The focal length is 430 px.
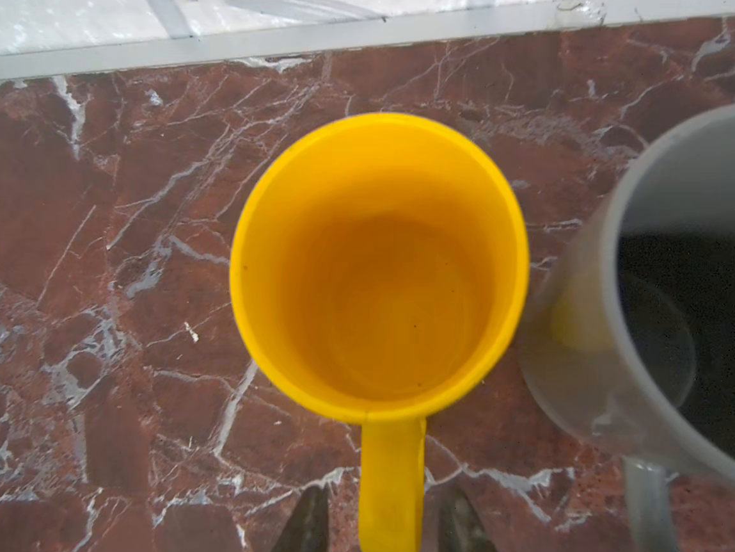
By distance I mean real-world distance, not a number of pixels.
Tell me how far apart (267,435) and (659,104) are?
250 millimetres

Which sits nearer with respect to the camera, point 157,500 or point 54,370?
point 157,500

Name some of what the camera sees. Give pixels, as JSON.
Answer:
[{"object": "yellow mug", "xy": [377, 271]}]

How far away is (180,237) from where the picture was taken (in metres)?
0.24

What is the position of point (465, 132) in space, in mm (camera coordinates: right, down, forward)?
(52, -73, 229)

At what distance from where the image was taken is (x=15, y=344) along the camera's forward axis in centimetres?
23.9

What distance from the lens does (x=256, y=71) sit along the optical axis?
0.26m

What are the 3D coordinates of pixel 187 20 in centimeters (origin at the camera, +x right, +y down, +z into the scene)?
(-12.2, -16.2, 29.0)

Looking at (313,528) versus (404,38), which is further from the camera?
(404,38)

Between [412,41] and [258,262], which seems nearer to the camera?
[258,262]

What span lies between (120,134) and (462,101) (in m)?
0.20

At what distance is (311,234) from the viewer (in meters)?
0.15

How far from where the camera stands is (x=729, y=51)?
0.22 metres

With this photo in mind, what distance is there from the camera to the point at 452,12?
270 mm

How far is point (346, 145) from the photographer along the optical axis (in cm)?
13.0

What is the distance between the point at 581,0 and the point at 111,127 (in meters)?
0.30

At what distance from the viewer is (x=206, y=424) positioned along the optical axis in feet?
0.70

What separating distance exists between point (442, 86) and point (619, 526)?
8.36 inches
